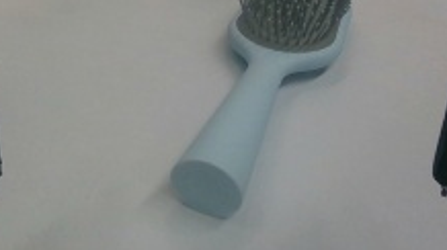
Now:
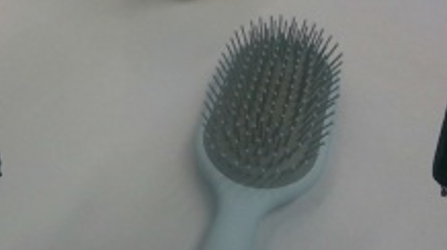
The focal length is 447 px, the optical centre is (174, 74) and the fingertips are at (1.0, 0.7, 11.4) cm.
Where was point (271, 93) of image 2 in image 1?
out of view
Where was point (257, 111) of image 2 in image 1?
[284, 5]
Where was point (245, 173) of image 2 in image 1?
[272, 40]
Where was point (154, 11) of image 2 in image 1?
out of view
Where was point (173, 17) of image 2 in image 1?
out of view
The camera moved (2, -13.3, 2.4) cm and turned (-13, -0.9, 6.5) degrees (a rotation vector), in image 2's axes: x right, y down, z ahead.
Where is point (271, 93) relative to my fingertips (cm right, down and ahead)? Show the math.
Match in image 1: out of view, so can't triangulate
Depth by eye: about 24.4 cm
Right of the camera = (x - centre x) * depth / focal length = (271 - 174) * 24.4 / 447 = 5.3 cm
Down from the camera = (y - centre y) * depth / focal length = (93 - 74) * 24.4 / 447 = 1.0 cm
Offset = (right, down, depth) - fingertips = (5.3, 1.0, 24.4) - (1.0, 0.7, 11.4) = (4.3, 0.3, 13.0) cm
Between the fingers? no
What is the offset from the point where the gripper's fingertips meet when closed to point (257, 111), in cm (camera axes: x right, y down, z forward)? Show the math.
Match in image 1: (284, 5)
Lens distortion: small
Without the rotation = (284, 5) rotated by (13, 0.9, -6.5) degrees = (284, -119)
Shift in y = -119 - 111 = -230 px
Pixels from centre = -119 - 74 = -193 px
Depth = (focal length * move down - pixels from centre * move ahead) / shift = (447 * (-13.3) - (-193) * 2.4) / (-230) = (-5945.1 - (-463.2)) / (-230) = -5481.9 / (-230) = 23.8 cm
Right of the camera = (x - centre x) * depth / focal length = (257 - 174) * 23.8 / 447 = 4.4 cm
Down from the camera = (y - centre y) * depth / focal length = (111 - 74) * 23.8 / 447 = 2.0 cm
Offset = (right, down, depth) - fingertips = (4.4, 2.0, 23.8) - (1.0, 0.7, 11.4) = (3.4, 1.3, 12.4) cm
Between the fingers? no
